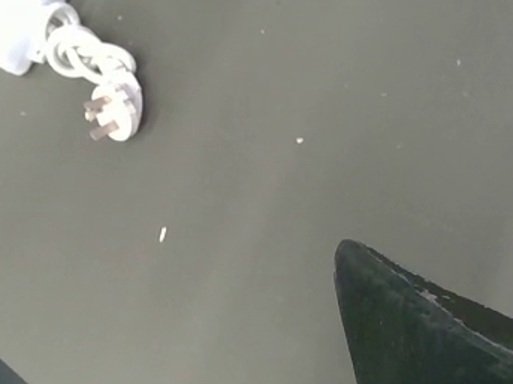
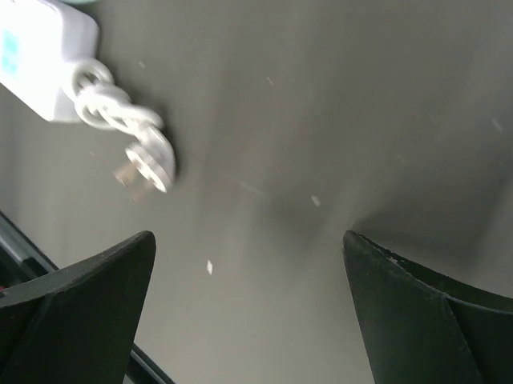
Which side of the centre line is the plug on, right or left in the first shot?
Left
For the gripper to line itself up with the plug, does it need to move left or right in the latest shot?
Left
